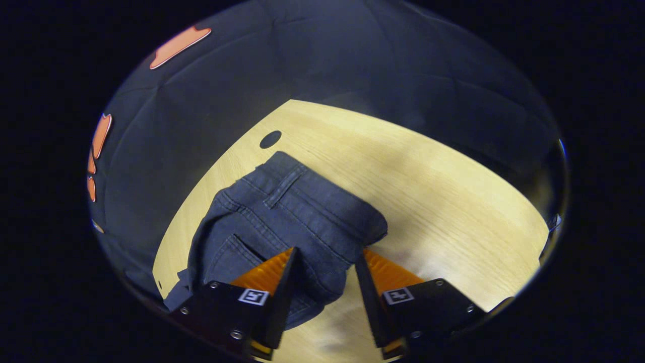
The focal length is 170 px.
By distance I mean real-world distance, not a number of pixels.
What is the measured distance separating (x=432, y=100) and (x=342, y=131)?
0.562 m

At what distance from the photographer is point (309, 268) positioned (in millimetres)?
138

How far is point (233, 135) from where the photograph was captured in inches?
14.18

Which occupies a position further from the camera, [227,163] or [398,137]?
[227,163]

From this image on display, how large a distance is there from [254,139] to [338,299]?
1.255 ft

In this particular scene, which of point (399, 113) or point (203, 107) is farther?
point (399, 113)

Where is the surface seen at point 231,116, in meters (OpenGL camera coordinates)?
(-0.228, 0.195, -0.319)

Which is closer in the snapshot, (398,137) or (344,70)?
(398,137)

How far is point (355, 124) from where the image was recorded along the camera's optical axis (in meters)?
0.263

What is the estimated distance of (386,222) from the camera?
0.516 feet

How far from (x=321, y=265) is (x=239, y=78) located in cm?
43.8

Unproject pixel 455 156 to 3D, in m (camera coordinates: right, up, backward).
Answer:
(0.188, 0.048, -0.171)

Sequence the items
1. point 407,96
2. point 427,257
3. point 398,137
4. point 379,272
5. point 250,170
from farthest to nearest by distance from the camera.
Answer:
point 407,96
point 250,170
point 398,137
point 427,257
point 379,272

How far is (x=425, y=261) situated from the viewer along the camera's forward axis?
0.400 ft

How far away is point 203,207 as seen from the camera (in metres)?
0.280

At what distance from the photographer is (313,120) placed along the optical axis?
311 mm

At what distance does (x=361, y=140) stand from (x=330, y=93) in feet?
1.046

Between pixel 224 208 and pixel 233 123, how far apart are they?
0.898 ft

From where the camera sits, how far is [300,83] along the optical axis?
372 mm

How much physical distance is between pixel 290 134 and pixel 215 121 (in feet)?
0.659

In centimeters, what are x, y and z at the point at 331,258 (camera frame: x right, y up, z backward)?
(0.8, -8.2, -14.5)

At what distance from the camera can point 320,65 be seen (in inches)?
13.31

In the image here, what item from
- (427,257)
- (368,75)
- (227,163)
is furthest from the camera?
(368,75)
